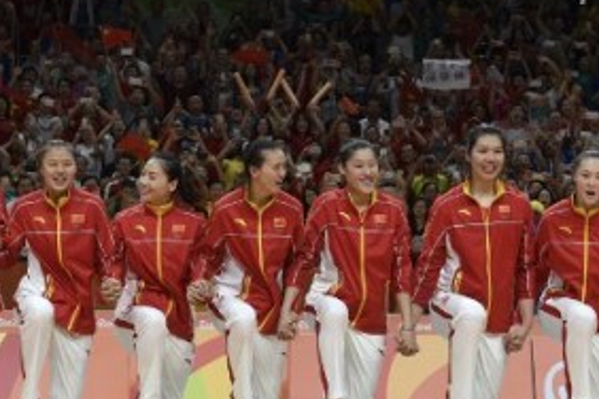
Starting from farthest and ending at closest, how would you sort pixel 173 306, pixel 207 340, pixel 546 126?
1. pixel 546 126
2. pixel 207 340
3. pixel 173 306

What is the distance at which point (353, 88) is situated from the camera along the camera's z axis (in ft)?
79.2

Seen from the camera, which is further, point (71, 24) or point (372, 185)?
point (71, 24)

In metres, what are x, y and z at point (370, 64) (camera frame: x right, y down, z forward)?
(0.93, -1.76, 25.35)

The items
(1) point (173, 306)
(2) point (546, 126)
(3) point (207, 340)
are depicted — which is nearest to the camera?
(1) point (173, 306)

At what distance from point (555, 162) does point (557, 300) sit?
30.5 ft

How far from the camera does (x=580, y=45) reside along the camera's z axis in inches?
1035

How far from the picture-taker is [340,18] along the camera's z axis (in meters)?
26.9

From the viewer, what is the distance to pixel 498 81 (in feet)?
80.2

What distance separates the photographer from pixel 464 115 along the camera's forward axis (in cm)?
2384

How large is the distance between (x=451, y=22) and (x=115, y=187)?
8.97 meters

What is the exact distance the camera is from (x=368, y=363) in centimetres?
1283

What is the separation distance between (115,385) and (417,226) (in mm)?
4621

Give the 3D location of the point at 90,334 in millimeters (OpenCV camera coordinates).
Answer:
(-1390, 896, 12882)

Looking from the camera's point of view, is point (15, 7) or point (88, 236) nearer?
point (88, 236)

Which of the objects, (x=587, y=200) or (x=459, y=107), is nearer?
(x=587, y=200)

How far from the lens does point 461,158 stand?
70.5 feet

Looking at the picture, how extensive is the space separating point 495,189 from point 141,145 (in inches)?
346

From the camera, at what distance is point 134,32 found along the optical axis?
25774mm

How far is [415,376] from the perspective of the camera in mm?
16032

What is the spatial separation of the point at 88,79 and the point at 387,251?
11.0m

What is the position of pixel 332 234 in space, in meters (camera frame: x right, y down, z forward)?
(0.22, 0.23, 12.79)

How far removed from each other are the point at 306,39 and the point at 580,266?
11.8 meters
